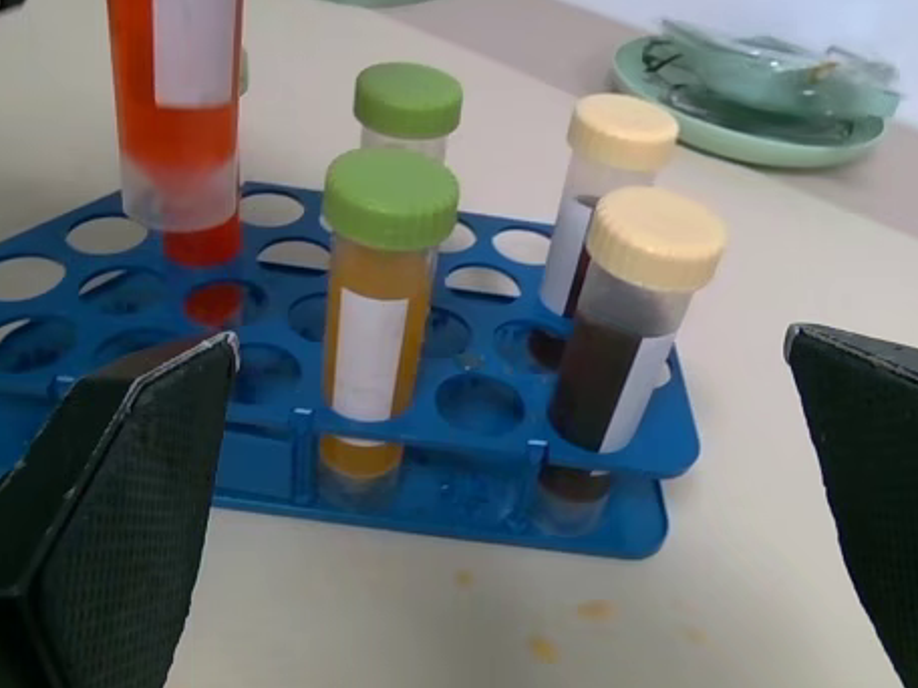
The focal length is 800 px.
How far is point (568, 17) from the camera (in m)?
0.70
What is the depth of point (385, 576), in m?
0.24
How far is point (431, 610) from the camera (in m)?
0.23
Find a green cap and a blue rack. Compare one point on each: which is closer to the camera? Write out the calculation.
Green cap: pixel (389, 198), depth ≈ 18.8 cm
Blue rack: pixel (478, 439), depth ≈ 22.6 cm
Compare the depths: 18.8 < 22.6
Closer: green cap
